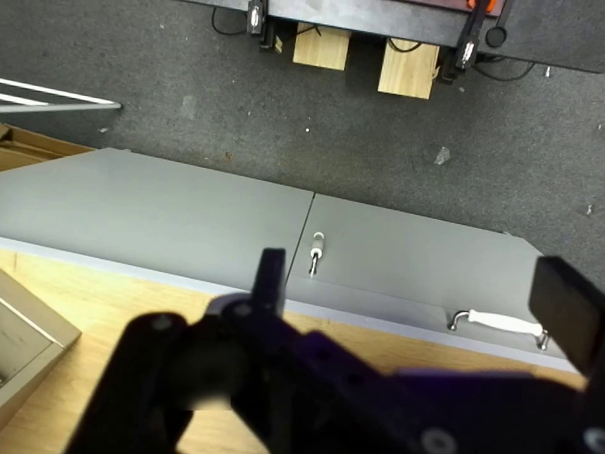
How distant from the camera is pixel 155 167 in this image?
1.128 meters

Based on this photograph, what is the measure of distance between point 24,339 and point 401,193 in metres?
1.078

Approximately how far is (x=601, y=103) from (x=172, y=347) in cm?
150.0

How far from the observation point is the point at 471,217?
1373mm

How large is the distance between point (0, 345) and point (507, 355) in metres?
0.542

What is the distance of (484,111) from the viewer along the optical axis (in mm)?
1299

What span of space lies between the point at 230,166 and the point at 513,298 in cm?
89.3

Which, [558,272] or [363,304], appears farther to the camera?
[363,304]

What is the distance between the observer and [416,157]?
1343 millimetres

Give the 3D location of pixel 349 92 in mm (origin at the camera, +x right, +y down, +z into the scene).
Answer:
(134, -383, 1314)

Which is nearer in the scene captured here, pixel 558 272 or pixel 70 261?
pixel 558 272

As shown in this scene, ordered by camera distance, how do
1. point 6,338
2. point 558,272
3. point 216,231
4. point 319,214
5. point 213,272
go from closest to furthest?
point 558,272, point 6,338, point 213,272, point 216,231, point 319,214

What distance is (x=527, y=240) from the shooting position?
137.9cm

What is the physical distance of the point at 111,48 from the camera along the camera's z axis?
1338mm

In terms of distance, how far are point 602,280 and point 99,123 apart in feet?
5.223

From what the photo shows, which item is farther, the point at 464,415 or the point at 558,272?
the point at 558,272

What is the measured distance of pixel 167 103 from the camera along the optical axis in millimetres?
1362

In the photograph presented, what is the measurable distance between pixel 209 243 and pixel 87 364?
0.241 metres

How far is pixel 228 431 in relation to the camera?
552mm

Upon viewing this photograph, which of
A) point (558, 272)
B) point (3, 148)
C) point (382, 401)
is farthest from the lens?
point (3, 148)

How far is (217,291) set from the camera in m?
0.552

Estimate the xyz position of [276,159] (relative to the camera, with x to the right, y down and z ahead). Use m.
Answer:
(-0.075, -0.201, 1.374)

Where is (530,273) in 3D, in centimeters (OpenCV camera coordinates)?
(47.6, 9.8, 95.3)
